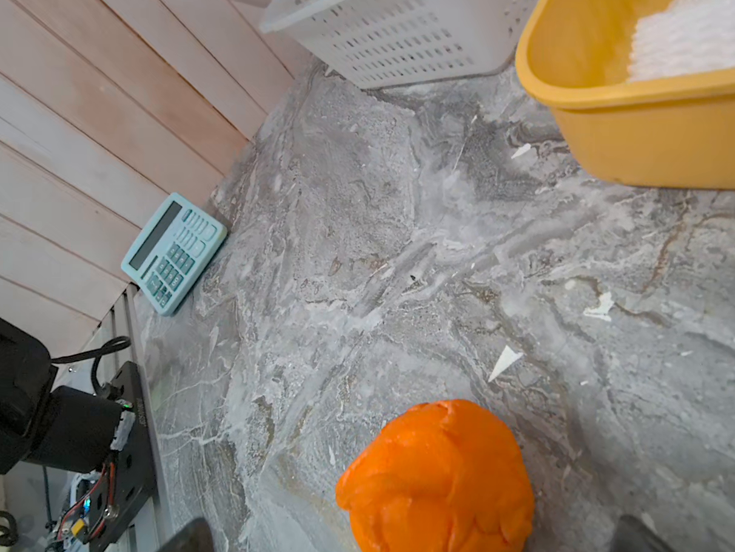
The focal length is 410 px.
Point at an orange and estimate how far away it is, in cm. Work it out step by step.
Position in the image: (433, 492)
Edges: (359, 545), (524, 466)
Size in pixels = √((524 - 359)² + (545 - 466)²) = 183 px
Actual size ≈ 5.9 cm
Depth = focal length · actual size / size in pixels = 410 · 5.9 / 183 = 13.2 cm
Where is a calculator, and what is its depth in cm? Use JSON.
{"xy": [174, 246], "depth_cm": 51.0}
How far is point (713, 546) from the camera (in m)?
0.125
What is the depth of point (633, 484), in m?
0.144
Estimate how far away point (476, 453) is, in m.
0.129
